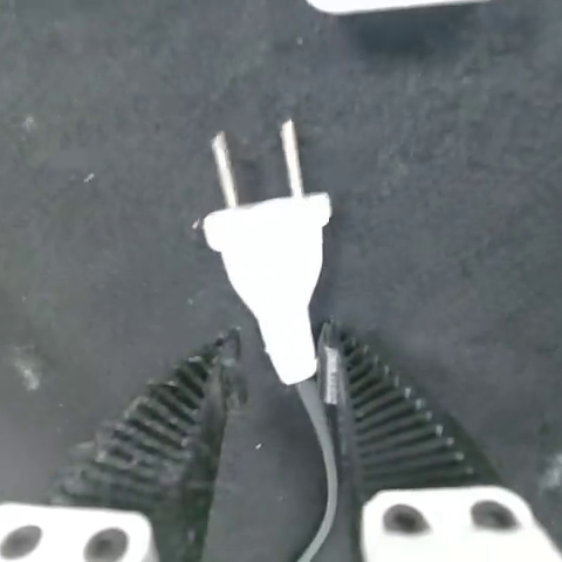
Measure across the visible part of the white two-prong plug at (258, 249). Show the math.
Actual size ≈ 2.4 cm
Opposite edges: (210, 245), (322, 255)
Size in the image = √((322 - 210)² + (255 - 245)²) = 112 px
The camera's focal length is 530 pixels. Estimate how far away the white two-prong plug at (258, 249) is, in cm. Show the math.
Distance = focal length × actual size / size in the image = 530 × 2.4 / 112 = 11.4 cm
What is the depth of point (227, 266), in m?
0.11
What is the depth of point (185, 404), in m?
0.10
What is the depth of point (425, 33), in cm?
9.4
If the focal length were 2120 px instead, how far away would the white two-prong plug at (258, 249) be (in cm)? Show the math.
Distance = focal length × actual size / size in the image = 2120 × 2.4 / 112 = 45.4 cm
